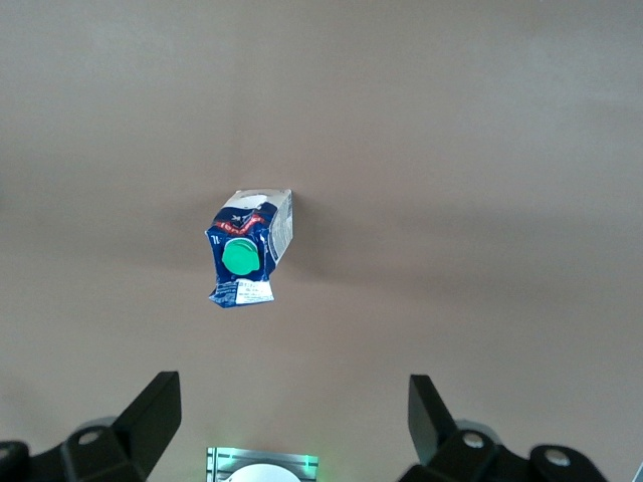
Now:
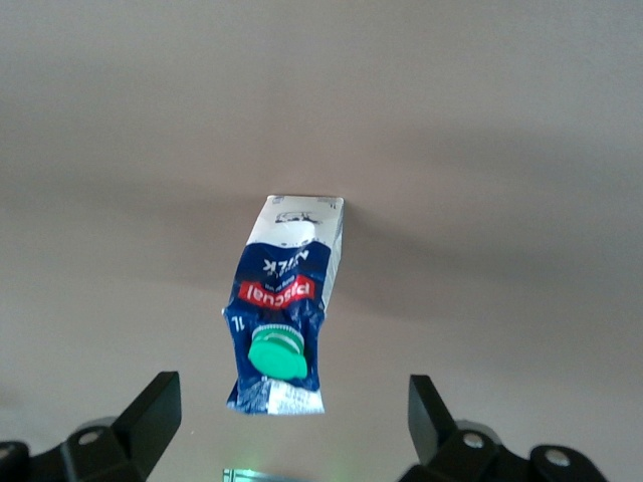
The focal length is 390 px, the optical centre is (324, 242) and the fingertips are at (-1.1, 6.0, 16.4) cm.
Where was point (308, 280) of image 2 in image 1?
[260, 217]
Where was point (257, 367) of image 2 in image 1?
[228, 267]
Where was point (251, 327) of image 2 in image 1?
[224, 242]
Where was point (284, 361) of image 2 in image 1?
[244, 257]
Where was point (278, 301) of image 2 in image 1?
[241, 231]
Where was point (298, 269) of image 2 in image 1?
[254, 213]
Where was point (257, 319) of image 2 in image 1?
[227, 236]
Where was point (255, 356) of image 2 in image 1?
[226, 258]
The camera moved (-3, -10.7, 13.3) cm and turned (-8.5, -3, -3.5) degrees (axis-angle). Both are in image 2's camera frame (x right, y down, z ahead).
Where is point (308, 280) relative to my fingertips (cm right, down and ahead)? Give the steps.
In image 1: (260, 217)
Lens distortion: small
With the camera's turn undone = (260, 217) rotated by (8.5, 3, 3.5) degrees = (283, 155)
Shift in y = 155 − 280 = -125 px
Pixels from centre = 155 − 242 = -87 px
Depth = (focal length × move down − pixels from centre × move ahead) / shift = (390 × (-10.7) − (-87) × 13.3) / (-125) = (-4173 − (-1157.1)) / (-125) = -3015.9 / (-125) = 24.1 cm
Right of the camera = (x − centre x) × depth / focal length = (308 − 324) × 24.1 / 390 = -1.0 cm
Down from the camera = (y − centre y) × depth / focal length = (280 − 242) × 24.1 / 390 = 2.3 cm
Offset = (right, down, depth) − fingertips = (-1.0, 2.3, 24.1) − (-1.1, 6.0, 16.4) = (0.1, -3.7, 7.7) cm
Between the fingers? no
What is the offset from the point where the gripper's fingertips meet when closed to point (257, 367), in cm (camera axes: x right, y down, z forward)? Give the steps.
In image 1: (228, 267)
Lens distortion: small
With the camera's turn undone = (228, 267) rotated by (8.5, 3, 3.5) degrees = (250, 204)
Shift in y = 204 − 367 = -163 px
Pixels from centre = 204 − 242 = -38 px
Depth = (focal length × move down − pixels from centre × move ahead) / shift = (390 × (-10.7) − (-38) × 13.3) / (-163) = (-4173 − (-505.4)) / (-163) = -3667.6 / (-163) = 22.5 cm
Right of the camera = (x − centre x) × depth / focal length = (257 − 324) × 22.5 / 390 = -3.9 cm
Down from the camera = (y − centre y) × depth / focal length = (367 − 242) × 22.5 / 390 = 7.2 cm
Offset = (right, down, depth) − fingertips = (-3.9, 7.2, 22.5) − (-1.1, 6.0, 16.4) = (-2.8, 1.2, 6.1) cm
Between the fingers? no
